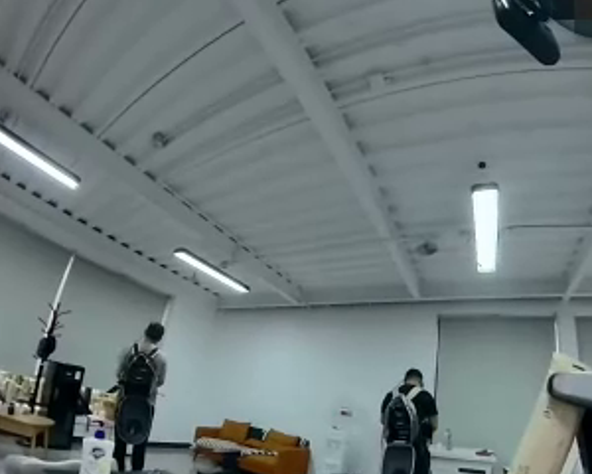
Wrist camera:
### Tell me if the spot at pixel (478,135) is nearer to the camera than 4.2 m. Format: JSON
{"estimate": true}

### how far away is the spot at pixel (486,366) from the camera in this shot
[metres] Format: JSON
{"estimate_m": 3.00}

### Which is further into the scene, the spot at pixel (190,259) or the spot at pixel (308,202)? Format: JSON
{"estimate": "spot at pixel (190,259)"}

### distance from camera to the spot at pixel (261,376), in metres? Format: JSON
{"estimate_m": 4.42}

